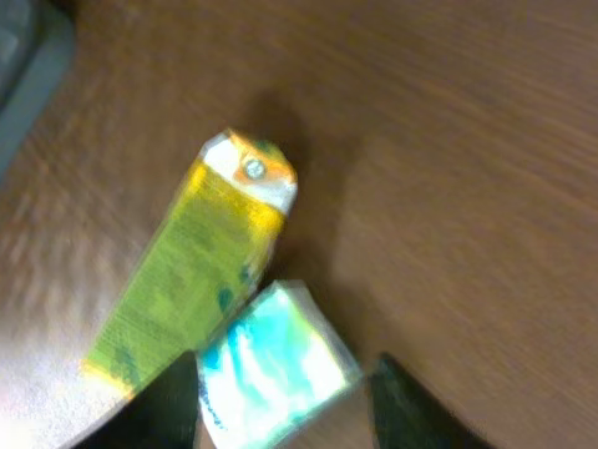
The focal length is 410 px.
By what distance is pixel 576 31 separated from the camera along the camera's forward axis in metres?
0.184

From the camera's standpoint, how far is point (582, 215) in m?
0.170

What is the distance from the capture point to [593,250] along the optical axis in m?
0.167

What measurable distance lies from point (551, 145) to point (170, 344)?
0.632ft

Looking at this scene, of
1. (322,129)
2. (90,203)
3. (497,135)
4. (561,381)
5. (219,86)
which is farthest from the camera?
(90,203)

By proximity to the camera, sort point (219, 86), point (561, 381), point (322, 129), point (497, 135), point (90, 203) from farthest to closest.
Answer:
point (90, 203) > point (219, 86) > point (322, 129) > point (497, 135) > point (561, 381)

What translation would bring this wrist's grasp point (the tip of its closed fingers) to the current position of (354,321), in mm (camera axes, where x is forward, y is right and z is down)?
(105, 31, 13)

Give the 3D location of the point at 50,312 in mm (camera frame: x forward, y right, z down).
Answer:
(290, -183, 65)

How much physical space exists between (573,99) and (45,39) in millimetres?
363

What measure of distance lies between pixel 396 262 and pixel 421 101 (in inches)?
3.25

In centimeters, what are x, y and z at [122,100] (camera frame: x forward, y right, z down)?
(30.0, -13.4, -9.4)

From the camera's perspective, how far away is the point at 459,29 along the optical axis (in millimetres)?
206

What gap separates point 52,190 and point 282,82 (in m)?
0.207

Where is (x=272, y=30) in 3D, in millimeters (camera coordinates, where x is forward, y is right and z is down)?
(254, -17, -122)

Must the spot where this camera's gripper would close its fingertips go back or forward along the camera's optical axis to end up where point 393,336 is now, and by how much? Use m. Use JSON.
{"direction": "forward", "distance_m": 0.096}

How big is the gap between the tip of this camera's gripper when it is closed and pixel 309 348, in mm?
86

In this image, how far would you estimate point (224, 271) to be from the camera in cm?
19.0

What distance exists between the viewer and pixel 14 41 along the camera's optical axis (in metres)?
0.294

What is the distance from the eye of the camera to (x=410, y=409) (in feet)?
0.219

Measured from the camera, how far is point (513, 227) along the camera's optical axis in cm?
18.0

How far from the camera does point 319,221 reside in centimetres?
21.6

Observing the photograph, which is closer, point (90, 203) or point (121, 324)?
point (121, 324)

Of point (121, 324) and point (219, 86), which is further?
point (219, 86)

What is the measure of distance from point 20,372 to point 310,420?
0.233m

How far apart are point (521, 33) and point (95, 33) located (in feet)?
1.035

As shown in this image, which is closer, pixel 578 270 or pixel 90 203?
pixel 578 270

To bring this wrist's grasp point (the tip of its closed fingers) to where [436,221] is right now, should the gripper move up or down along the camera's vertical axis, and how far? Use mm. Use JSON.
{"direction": "up", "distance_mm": 36}
